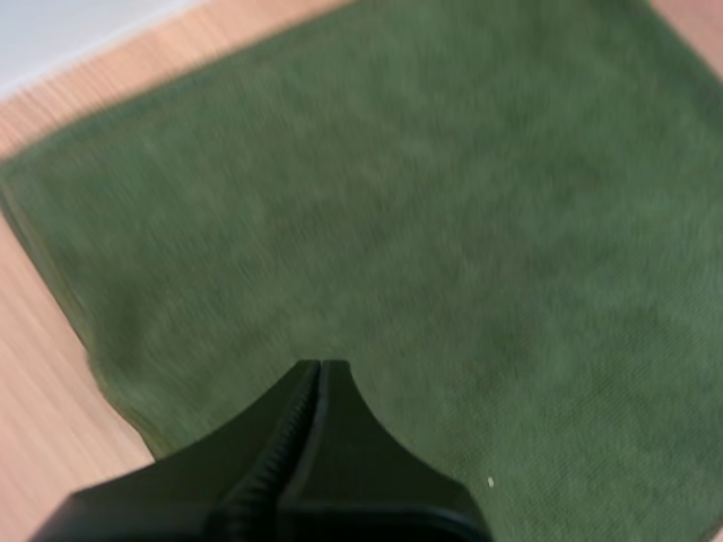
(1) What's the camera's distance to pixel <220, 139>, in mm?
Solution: 231 mm
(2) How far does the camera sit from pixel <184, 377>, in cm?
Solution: 19.8 cm
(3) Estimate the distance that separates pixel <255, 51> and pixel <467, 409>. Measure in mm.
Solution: 225 mm
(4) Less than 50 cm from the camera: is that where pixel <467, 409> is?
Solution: yes
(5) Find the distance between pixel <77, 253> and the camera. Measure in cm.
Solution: 20.6 cm
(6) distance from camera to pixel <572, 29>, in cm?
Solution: 28.2 cm
